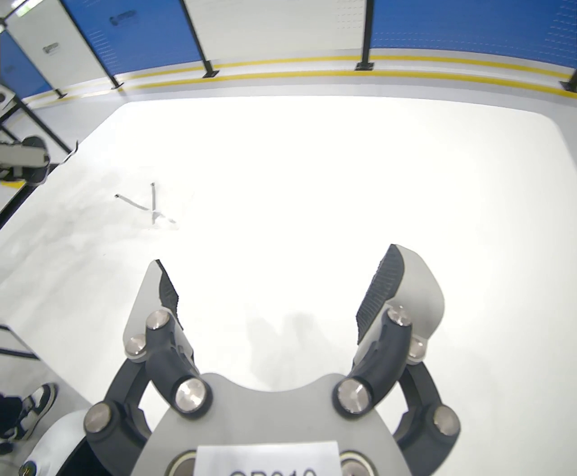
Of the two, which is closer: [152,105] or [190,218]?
[190,218]

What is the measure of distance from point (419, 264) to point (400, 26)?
6.468 feet

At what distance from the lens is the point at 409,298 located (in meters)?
0.078

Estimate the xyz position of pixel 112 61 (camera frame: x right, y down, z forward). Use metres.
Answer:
(-1.261, -1.211, 1.532)

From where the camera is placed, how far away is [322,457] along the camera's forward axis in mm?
49

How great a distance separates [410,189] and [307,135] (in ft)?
0.622

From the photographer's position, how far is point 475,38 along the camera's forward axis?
1333mm

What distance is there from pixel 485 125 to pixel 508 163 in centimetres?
8.5

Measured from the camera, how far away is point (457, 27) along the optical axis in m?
1.307

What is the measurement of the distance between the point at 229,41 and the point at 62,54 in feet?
4.249

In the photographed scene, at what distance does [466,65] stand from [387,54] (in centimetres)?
56.5

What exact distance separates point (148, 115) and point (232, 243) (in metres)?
0.418

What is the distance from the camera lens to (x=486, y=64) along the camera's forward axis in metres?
1.434

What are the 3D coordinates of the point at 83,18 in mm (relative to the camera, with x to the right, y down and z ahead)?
(-1330, -1377, 1300)

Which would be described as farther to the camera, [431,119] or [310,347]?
[431,119]

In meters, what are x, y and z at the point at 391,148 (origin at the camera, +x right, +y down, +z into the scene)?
(0.163, -0.122, 0.340)

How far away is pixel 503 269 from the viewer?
0.728ft

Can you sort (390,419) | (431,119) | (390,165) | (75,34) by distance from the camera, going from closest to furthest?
(390,419) < (390,165) < (431,119) < (75,34)

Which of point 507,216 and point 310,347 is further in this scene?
point 507,216

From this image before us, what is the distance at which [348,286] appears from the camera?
0.238 metres

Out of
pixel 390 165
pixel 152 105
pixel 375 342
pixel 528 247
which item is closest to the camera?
pixel 375 342

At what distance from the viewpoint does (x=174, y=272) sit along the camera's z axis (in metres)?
0.277

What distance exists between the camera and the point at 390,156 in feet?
1.084
